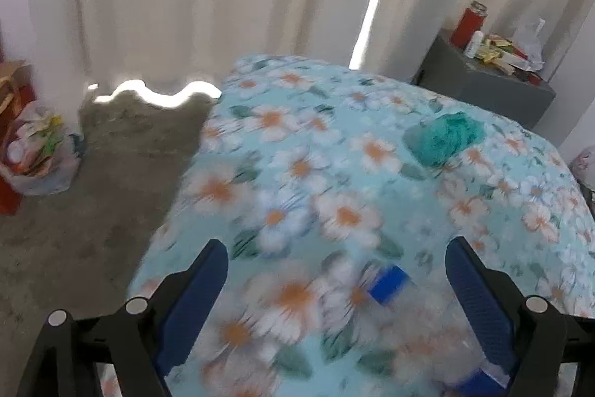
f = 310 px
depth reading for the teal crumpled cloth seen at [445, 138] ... 365 mm
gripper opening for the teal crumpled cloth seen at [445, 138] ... 54 mm
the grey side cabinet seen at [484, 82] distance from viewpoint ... 981 mm
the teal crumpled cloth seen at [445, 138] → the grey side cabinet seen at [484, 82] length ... 766 mm
